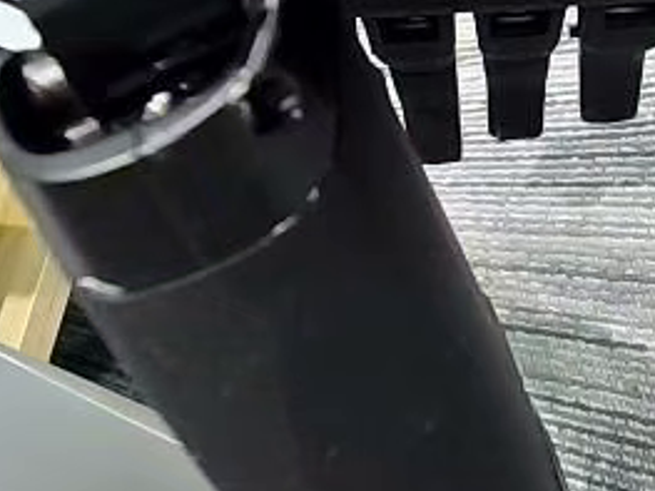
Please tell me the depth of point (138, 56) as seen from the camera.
About 6.1 centimeters.
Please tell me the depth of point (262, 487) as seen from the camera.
About 7.7 centimeters.
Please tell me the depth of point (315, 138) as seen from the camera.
About 6.2 centimeters.
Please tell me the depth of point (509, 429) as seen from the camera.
About 8.7 centimeters.
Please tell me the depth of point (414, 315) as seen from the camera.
About 7.3 centimeters.
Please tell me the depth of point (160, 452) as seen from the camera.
About 15.7 centimeters.
